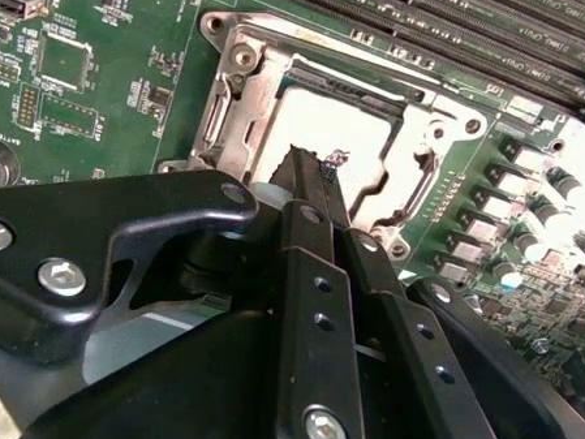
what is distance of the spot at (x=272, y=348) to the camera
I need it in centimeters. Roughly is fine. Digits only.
8
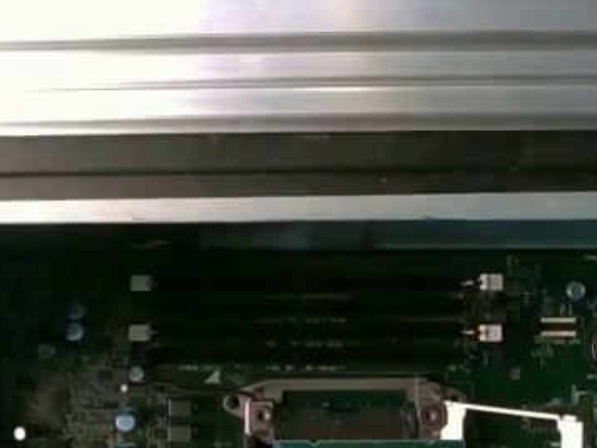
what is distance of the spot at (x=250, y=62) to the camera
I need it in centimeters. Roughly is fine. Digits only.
32
